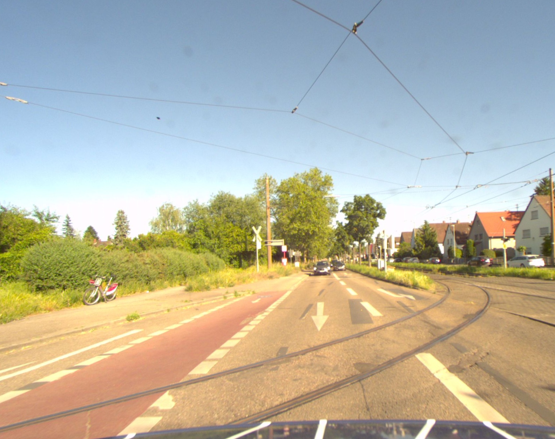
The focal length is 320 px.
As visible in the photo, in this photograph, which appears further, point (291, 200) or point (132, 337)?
point (291, 200)

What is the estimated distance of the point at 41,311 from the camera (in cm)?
1075

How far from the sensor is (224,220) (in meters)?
39.3

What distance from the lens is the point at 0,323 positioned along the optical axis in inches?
368

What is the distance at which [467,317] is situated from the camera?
25.1ft

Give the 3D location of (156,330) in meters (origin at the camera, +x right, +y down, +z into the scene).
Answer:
(-3.16, 3.00, 8.87)

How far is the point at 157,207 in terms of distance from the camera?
180ft

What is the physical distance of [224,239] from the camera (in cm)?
3852

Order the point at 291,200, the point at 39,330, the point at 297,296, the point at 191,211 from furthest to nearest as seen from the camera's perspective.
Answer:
the point at 291,200 > the point at 191,211 > the point at 297,296 > the point at 39,330

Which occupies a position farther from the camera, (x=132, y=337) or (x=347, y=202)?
(x=347, y=202)

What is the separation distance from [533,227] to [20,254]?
55.6 metres

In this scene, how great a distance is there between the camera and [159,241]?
3346 centimetres

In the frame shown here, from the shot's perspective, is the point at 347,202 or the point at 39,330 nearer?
the point at 39,330

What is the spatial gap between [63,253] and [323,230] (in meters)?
40.9

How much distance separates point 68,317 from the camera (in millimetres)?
10715

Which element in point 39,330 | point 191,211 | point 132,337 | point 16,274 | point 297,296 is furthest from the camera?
point 191,211

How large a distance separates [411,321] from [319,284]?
44.7ft

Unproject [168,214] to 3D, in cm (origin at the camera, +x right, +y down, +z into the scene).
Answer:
(-1629, -39, 5319)

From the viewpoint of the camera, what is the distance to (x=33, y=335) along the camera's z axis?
8.36 metres

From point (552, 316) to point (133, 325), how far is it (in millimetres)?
11496

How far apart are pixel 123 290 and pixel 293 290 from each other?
8.40 m

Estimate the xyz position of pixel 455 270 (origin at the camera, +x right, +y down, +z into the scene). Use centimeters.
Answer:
(1779, 495, 2913)

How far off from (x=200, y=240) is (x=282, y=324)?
27908mm
